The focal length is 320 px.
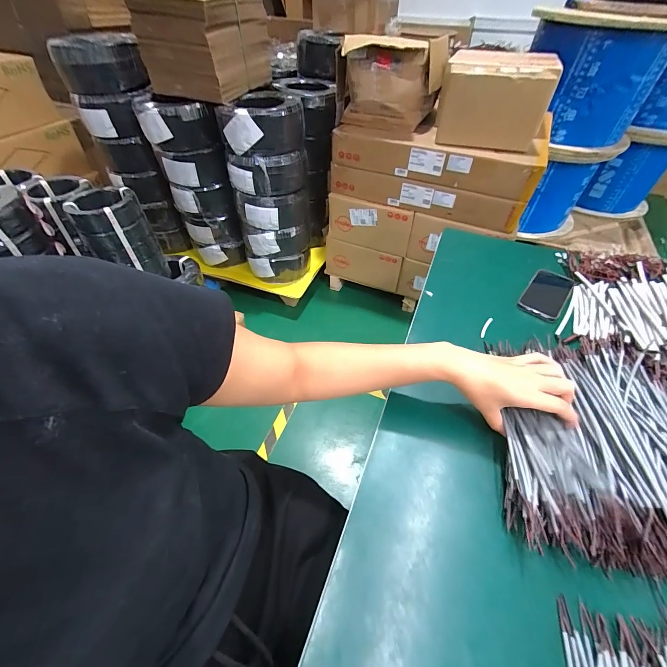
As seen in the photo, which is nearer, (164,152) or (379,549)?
(379,549)

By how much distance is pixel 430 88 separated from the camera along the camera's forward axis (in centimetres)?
121.0

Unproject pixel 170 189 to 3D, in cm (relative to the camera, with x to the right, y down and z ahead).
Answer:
(-75.7, -66.9, 148.9)

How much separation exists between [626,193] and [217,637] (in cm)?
292.7

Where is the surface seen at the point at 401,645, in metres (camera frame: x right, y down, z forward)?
(0.063, 0.292, 0.299)

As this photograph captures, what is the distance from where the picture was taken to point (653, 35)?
127.5 centimetres

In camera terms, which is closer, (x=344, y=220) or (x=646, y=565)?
(x=646, y=565)

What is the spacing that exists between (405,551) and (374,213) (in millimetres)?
1299

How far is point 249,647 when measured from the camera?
0.363 meters

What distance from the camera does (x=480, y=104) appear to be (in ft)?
3.845

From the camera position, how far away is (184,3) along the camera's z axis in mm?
1054

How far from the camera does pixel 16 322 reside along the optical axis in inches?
6.46

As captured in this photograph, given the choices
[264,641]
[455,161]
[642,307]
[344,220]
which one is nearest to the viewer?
[264,641]

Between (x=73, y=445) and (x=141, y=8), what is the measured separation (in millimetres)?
1575

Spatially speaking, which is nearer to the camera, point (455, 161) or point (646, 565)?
point (646, 565)

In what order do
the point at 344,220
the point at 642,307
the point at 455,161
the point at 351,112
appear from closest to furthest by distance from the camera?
the point at 642,307 → the point at 455,161 → the point at 351,112 → the point at 344,220

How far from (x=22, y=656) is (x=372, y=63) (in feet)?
5.049

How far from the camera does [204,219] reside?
154.3 centimetres

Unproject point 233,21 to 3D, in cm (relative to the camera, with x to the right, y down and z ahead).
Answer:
(-37.8, -117.6, 121.0)

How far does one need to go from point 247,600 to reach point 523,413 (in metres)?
0.405

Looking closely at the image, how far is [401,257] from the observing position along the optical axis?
58.29 inches

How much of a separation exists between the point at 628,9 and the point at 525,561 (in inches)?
84.92

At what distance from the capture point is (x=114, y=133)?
4.614ft
